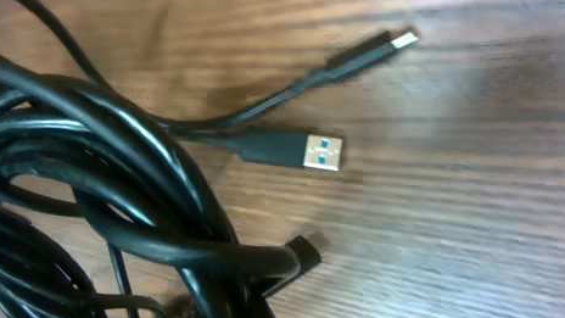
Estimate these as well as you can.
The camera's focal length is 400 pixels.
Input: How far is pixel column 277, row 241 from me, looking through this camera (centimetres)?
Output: 17.4
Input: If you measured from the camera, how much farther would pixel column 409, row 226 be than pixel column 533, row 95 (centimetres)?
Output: 2.5
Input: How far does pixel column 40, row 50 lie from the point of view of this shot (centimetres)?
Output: 21.7
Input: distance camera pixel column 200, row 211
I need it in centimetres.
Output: 9.3
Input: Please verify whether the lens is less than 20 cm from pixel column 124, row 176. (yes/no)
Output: yes
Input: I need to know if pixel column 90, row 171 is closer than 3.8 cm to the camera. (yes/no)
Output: no
